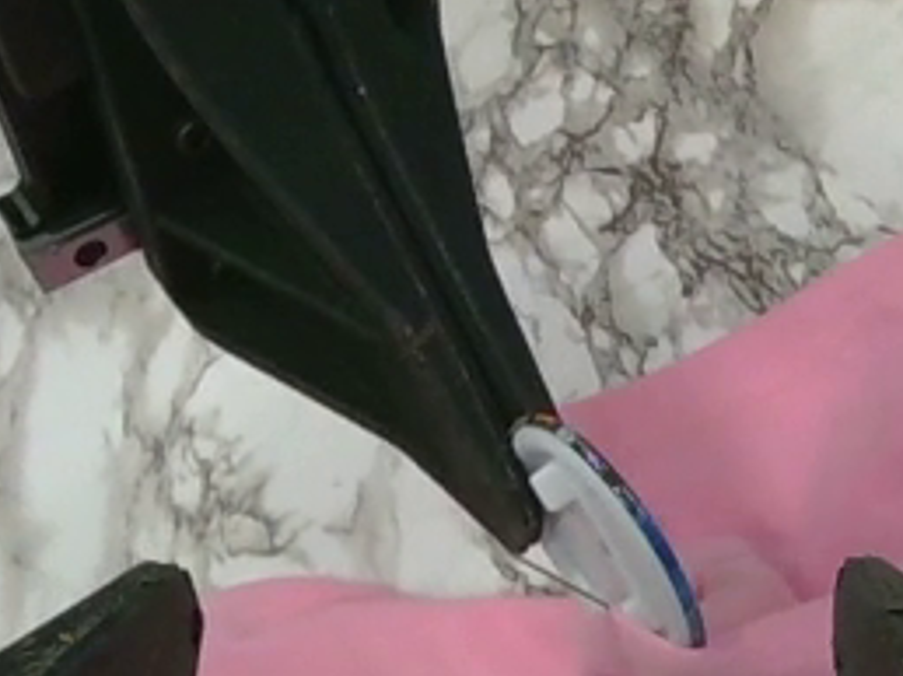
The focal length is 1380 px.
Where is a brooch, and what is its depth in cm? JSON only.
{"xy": [617, 534], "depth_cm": 19.0}
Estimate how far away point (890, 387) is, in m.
0.350
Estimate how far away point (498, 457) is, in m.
0.204
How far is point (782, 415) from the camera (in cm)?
36.3
